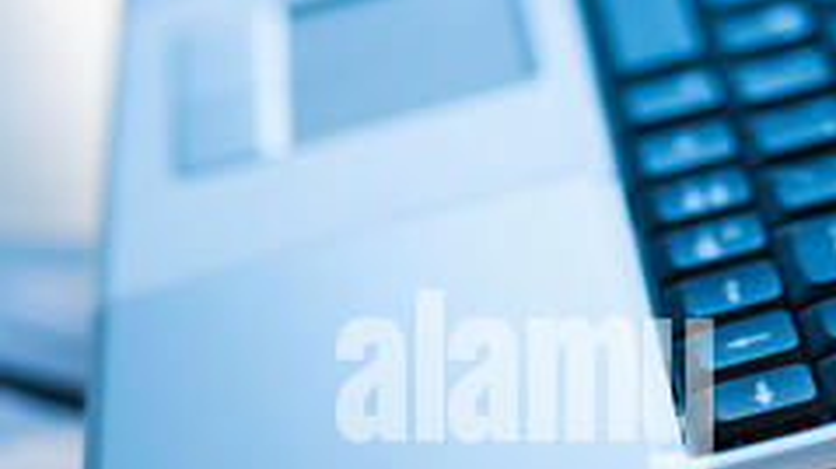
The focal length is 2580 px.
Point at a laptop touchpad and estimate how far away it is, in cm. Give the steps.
Position in the image: (348, 61)
Endpoints: (180, 110), (519, 8)
Span in the image = √((519 − 180)² + (110 − 8)²) = 354 px
Real span ≈ 6.3 cm
Distance = focal length × real span ÷ span in the image = 2580 × 6.3 ÷ 354 = 45.9 cm
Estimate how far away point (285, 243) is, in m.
0.419
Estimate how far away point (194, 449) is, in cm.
38.3
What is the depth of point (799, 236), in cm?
38.9
